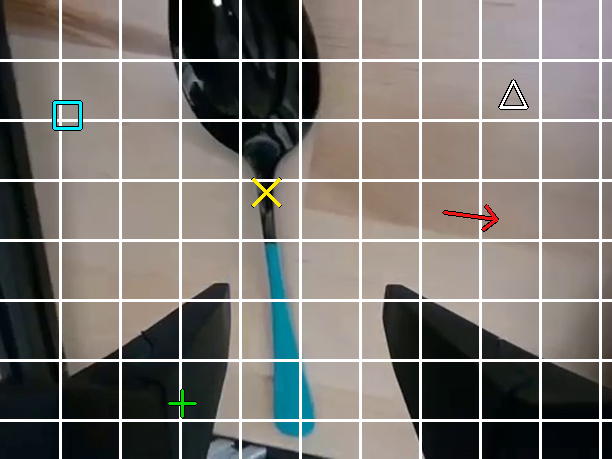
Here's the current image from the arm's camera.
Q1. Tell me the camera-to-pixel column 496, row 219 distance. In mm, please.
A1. About 149 mm.

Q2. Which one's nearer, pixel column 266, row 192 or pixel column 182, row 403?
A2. Pixel column 182, row 403.

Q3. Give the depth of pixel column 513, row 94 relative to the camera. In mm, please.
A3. About 128 mm.

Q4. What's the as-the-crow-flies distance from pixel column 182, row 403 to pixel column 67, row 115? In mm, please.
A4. About 124 mm.

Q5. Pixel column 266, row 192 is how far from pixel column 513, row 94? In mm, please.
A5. About 82 mm.

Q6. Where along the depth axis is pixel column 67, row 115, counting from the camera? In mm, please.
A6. About 143 mm.

